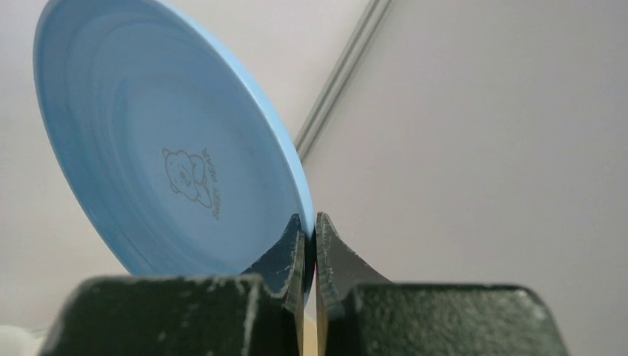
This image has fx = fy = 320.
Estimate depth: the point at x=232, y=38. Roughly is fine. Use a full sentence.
The distance from the camera to the point at x=232, y=38 is 46 centimetres.

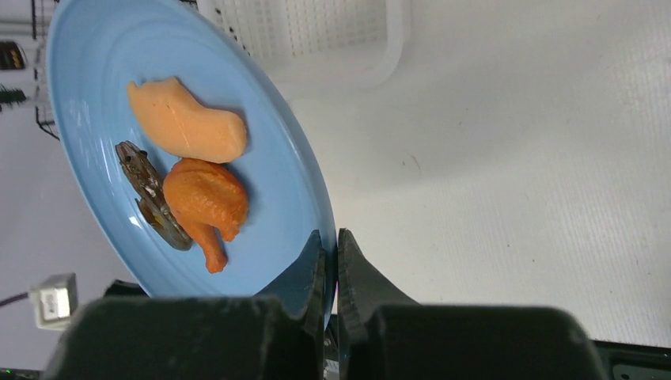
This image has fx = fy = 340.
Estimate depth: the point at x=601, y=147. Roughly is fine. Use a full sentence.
The distance from the camera to the point at x=601, y=147 is 30 centimetres.

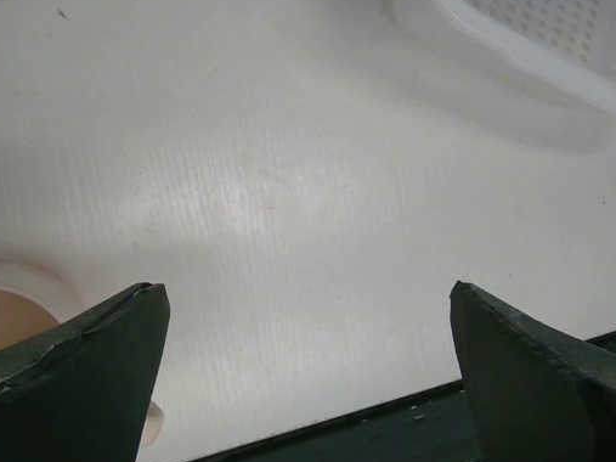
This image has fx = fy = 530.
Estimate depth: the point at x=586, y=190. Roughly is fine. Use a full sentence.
The distance from the camera to the point at x=586, y=190 is 43 centimetres.

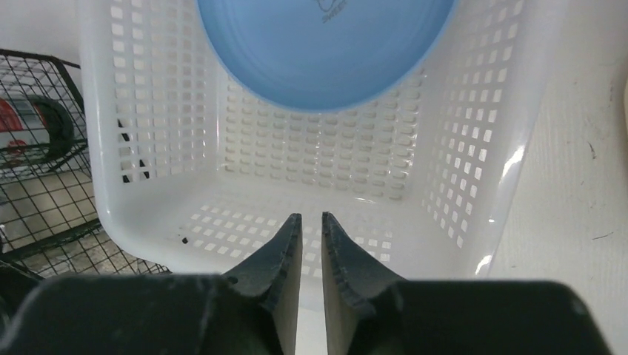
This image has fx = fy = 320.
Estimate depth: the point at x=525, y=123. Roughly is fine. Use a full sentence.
The distance from the camera to the point at x=525, y=123 is 15 centimetres.

